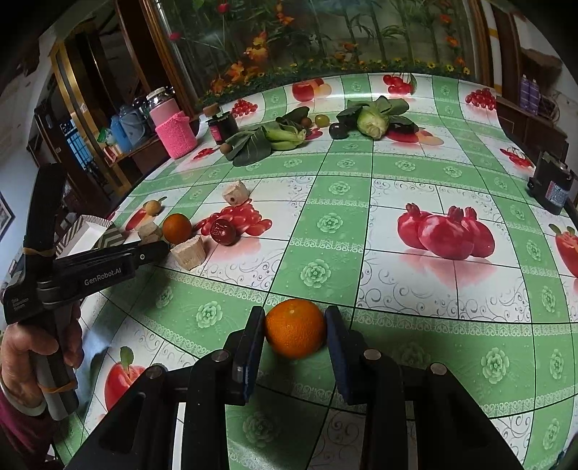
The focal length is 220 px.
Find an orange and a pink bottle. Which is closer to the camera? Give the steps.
Orange: pixel (296, 332), depth ~ 10.3 cm
Pink bottle: pixel (163, 106), depth ~ 35.0 cm
Compare the depths: 10.3 < 35.0
Closer to the camera: orange
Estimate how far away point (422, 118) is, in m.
0.297
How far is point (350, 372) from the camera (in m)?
0.070
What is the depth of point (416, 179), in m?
0.190
